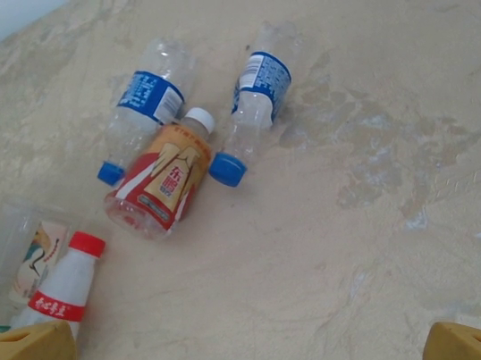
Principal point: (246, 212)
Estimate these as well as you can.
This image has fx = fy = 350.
Query: Provide the 3D position vector of the white red-capped bottle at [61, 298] in the camera's frame, axes x forward, y right, z down, in inches.
Result: [12.0, -6.3, 3.0]
Query: With the camera at the origin and axes x forward, y right, z down, what are the coordinates of the blue label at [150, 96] in inches?
Result: [13.2, -3.6, -4.4]
